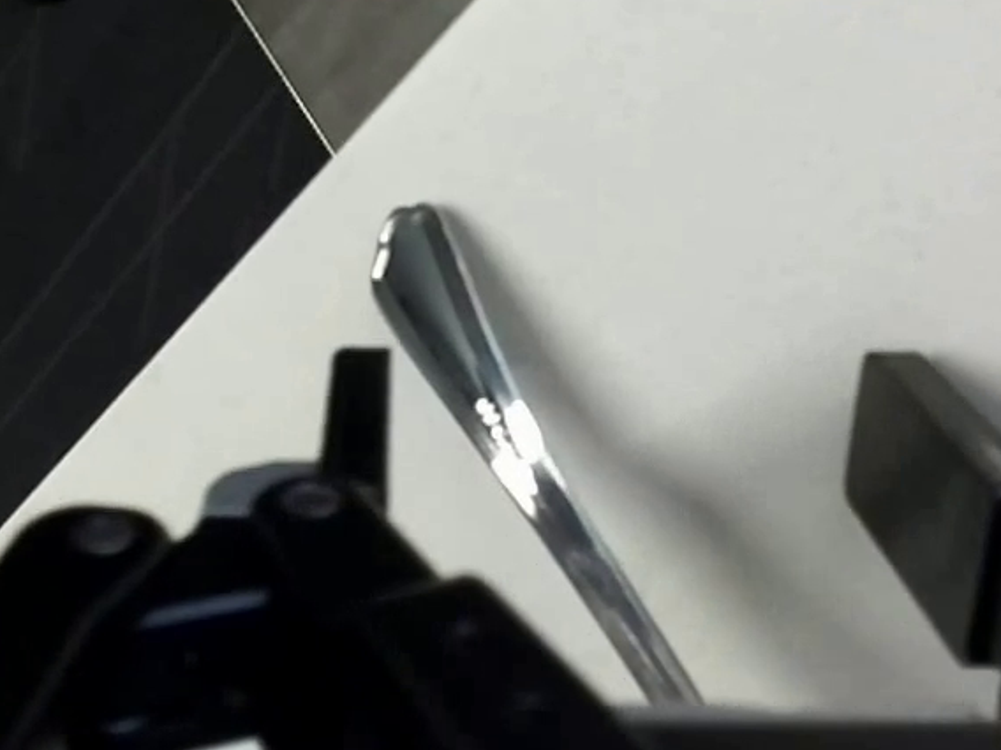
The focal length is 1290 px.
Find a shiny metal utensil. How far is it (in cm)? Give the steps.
Position in the image: (422, 289)
Edges: (388, 220), (636, 680)
Apparent size = √((636 − 388)² + (680 − 220)²) = 523 px
Actual size ≈ 8.3 cm
Distance = focal length × actual size / apparent size = 1290 × 8.3 / 523 = 20.5 cm
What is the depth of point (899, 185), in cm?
16.5
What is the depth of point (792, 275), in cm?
17.7
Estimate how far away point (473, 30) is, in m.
0.203
